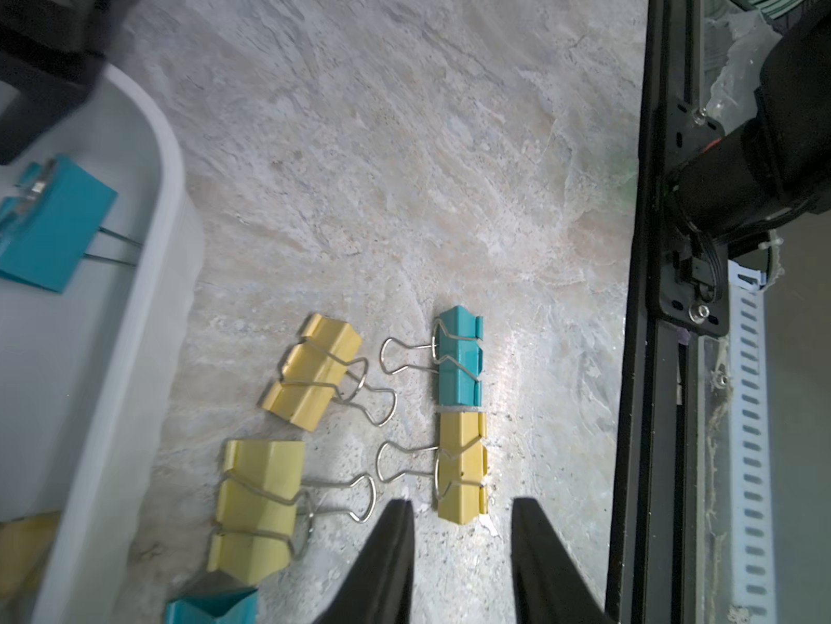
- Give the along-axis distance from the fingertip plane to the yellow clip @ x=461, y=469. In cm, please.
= 6.3
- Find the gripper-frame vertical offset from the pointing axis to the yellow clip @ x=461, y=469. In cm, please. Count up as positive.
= -5.6
